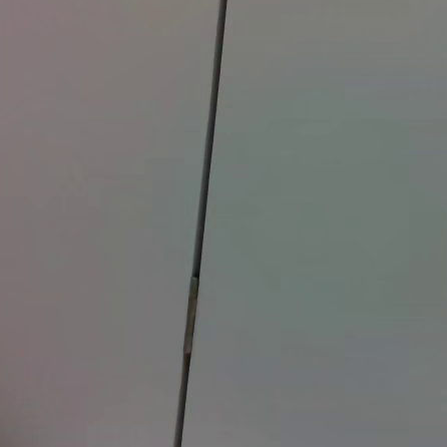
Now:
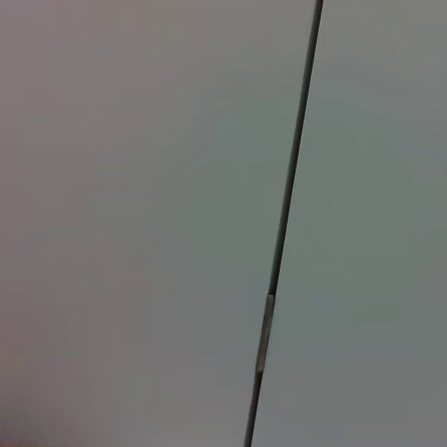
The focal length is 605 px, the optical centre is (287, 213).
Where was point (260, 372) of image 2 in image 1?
[188, 354]
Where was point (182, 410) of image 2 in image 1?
[113, 397]
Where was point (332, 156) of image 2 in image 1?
[246, 138]
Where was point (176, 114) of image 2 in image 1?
[91, 102]
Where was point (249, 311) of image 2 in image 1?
[174, 294]
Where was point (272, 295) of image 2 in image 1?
[195, 277]
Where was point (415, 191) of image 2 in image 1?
[327, 168]
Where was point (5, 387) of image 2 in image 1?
out of view
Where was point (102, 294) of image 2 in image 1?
[26, 286]
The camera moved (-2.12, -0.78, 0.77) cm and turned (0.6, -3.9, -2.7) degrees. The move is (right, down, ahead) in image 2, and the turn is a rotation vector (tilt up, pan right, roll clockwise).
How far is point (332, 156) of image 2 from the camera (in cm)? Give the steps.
Same point in image 1: (246, 138)
Lens distortion: small
With the camera's turn undone = (246, 138) rotated by (-0.6, 3.9, 2.7) degrees = (291, 144)
Shift in x = 291 - 332 = -41 px
Pixels from centre = 291 - 287 = 4 px
Depth = (focal length * move right - pixels from centre * move ahead) / shift = (605 * (-2.12) - 4 * 0.77) / (-41) = (-1282.6 - 3.08) / (-41) = -1285.68 / (-41) = 31.4 cm
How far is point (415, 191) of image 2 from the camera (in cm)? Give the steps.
Same point in image 1: (327, 168)
Lens distortion: small
With the camera's turn undone = (327, 168) rotated by (-0.6, 3.9, 2.7) degrees = (371, 177)
Shift in x = 371 - 415 = -44 px
Pixels from centre = 371 - 287 = 84 px
Depth = (focal length * move right - pixels from centre * move ahead) / shift = (605 * (-2.12) - 84 * 0.77) / (-44) = (-1282.6 - 64.68) / (-44) = -1347.28 / (-44) = 30.6 cm
